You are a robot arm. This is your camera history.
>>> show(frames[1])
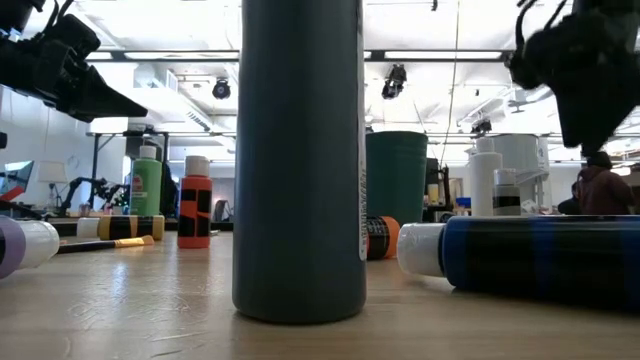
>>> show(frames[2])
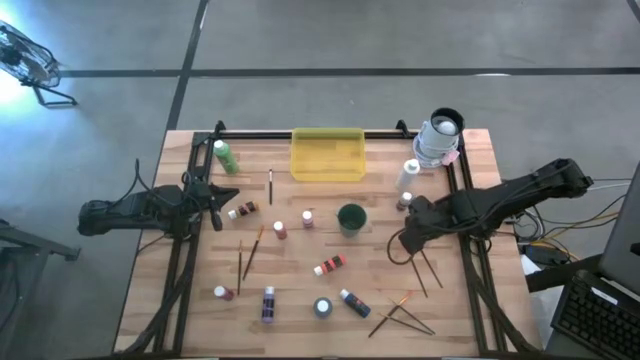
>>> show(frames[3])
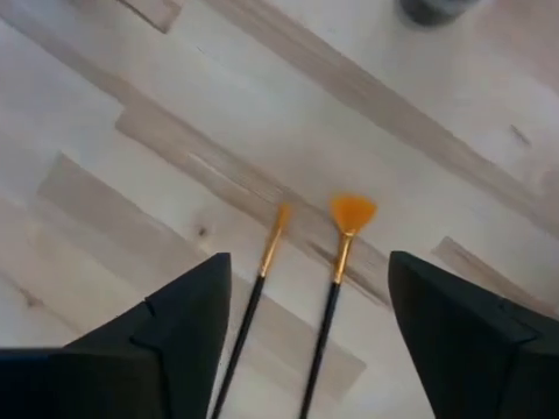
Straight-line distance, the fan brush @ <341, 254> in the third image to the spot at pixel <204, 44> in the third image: 5.3 inches.
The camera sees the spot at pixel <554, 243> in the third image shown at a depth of 7.8 inches.
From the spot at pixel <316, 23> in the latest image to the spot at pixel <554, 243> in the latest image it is 6.7 inches.
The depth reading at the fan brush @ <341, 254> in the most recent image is 8.3 inches.
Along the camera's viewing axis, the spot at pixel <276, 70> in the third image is 7.7 inches out.
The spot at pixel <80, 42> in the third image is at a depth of 8.0 inches.
